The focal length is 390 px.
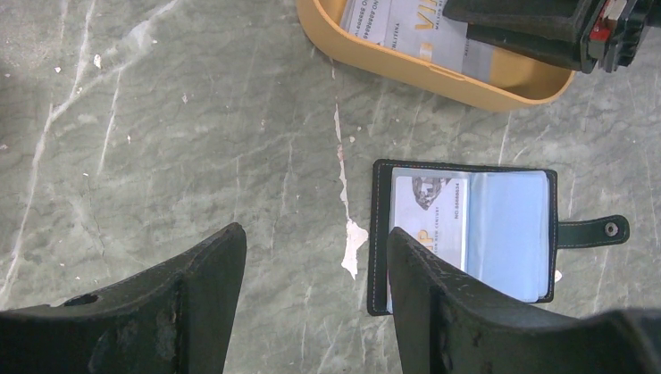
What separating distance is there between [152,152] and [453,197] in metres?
0.20

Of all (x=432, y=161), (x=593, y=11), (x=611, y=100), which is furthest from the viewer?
(x=611, y=100)

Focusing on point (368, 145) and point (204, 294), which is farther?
point (368, 145)

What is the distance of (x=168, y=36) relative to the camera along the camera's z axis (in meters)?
0.22

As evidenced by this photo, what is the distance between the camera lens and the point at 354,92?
0.838ft

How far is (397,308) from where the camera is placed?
0.405ft

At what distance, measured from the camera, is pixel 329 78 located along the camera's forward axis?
0.25 meters

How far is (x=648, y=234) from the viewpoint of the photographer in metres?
0.34

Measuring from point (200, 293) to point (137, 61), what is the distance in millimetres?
172

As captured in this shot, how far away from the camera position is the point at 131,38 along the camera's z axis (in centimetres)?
21.7

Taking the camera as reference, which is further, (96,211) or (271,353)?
(271,353)

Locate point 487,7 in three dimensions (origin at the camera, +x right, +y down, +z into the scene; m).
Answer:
(0.090, -0.103, 0.221)

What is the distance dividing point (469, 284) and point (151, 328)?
6.8 centimetres

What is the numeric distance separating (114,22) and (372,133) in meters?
0.17

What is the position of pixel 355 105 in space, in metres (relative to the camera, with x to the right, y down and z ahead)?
(0.017, -0.054, 0.256)

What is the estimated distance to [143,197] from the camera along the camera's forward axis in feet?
0.72

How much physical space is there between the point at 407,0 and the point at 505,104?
0.09 m

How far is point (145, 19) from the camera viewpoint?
0.22 metres

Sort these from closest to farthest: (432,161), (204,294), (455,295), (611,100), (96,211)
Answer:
(455,295)
(204,294)
(96,211)
(432,161)
(611,100)

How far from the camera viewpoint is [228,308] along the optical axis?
4.91 inches

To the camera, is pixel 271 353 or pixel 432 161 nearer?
pixel 271 353

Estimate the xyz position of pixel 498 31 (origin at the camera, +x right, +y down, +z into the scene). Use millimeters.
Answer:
(107, -99, 243)

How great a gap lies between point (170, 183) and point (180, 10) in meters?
0.10
